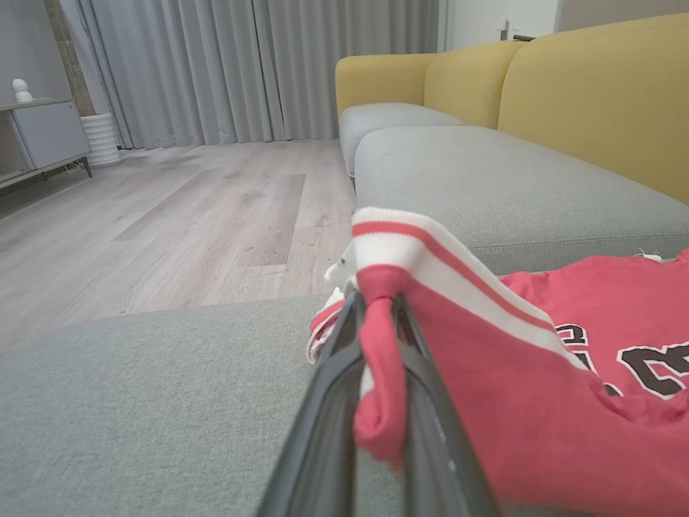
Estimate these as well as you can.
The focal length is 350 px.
Looking at the point at (233, 177) and the point at (78, 238), the camera sits closer to the point at (78, 238).
In the real scene, the point at (233, 177) and the point at (78, 238) are separated by 0.9 meters, point to point.
Of the point at (297, 161) and the point at (94, 70), the one with the larger depth is the point at (94, 70).
Between the point at (496, 79) and the point at (106, 164), the one more in the foreground is the point at (496, 79).
Along the camera's viewing axis, the point at (254, 153) is 2.9 meters out.
